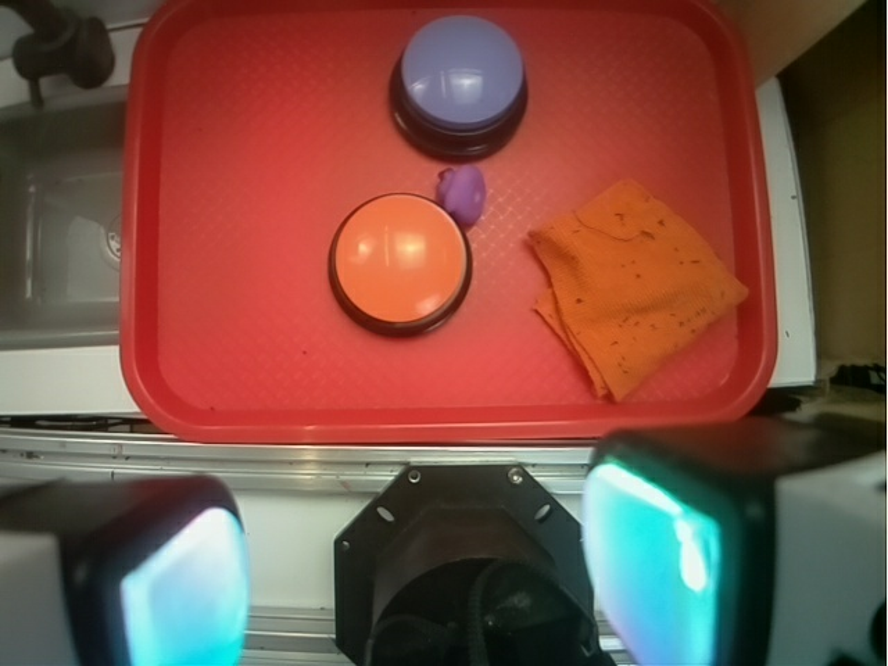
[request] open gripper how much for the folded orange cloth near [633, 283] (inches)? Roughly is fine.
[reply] Approximately 4in.
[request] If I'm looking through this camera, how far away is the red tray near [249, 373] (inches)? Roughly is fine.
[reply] It's 11in away.
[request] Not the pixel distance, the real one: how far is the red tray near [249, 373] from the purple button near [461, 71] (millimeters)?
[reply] Close to 220mm.
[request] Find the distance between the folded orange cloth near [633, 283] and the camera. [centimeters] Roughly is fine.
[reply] About 26cm from the camera.
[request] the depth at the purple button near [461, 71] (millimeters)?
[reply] Its depth is about 259mm.
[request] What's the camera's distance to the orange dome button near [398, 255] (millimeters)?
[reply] Roughly 254mm.
